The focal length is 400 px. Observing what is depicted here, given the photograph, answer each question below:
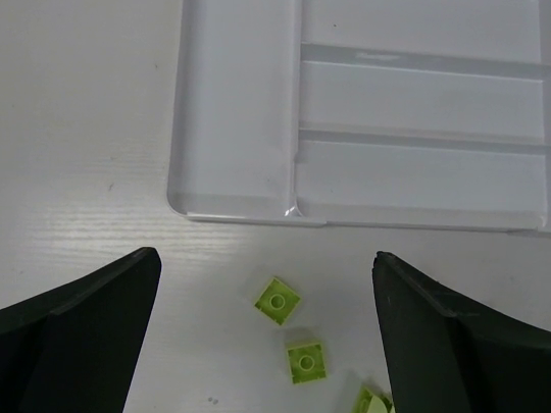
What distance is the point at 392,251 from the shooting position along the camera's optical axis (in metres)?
0.379

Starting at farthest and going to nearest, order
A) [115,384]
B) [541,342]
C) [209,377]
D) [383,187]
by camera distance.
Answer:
1. [383,187]
2. [209,377]
3. [115,384]
4. [541,342]

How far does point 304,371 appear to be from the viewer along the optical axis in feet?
1.115

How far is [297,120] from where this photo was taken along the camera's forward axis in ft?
1.247

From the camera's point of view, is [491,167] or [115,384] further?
[491,167]

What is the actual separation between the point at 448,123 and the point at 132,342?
370 millimetres

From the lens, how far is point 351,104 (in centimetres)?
38.9

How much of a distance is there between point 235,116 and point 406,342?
1.003 ft

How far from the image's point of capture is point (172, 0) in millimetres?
387

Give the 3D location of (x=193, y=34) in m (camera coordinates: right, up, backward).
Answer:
(-0.079, 0.165, -0.384)

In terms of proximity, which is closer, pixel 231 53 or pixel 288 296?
pixel 288 296

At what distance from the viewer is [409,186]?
1.264 feet

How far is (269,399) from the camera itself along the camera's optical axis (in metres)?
0.353

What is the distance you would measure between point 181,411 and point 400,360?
0.293 m

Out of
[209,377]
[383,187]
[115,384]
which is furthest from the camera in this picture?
[383,187]

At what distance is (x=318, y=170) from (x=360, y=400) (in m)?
0.213

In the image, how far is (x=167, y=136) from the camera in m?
0.372

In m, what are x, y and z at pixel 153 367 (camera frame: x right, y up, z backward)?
(-0.107, -0.141, -0.347)

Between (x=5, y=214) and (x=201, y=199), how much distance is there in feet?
0.564

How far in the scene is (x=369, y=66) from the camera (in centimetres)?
39.5

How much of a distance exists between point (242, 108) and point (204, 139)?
0.046 metres

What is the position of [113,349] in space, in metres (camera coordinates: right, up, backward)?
(-0.044, -0.039, -0.109)

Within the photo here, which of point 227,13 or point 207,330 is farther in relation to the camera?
point 227,13
